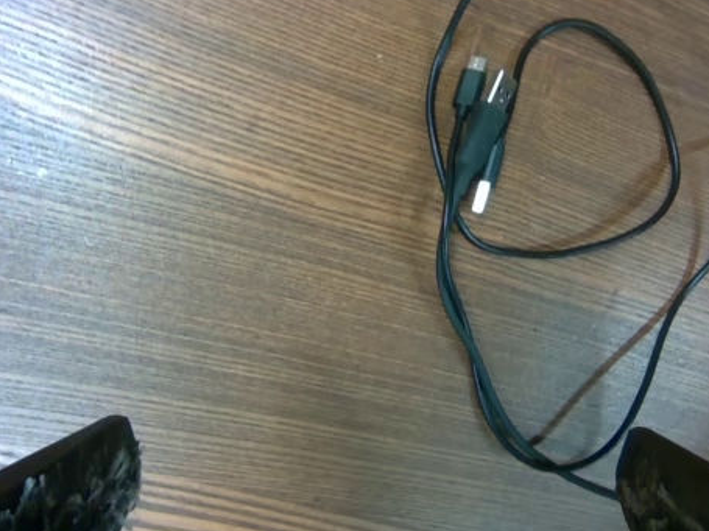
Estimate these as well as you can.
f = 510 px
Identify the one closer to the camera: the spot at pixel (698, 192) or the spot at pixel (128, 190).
spot at pixel (128, 190)
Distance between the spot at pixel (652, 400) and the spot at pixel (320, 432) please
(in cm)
16.5
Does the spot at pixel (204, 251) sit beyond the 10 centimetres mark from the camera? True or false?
true
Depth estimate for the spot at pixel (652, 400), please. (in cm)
24.1
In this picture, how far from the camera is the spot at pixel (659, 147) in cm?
22.9
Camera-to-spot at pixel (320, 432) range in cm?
21.8
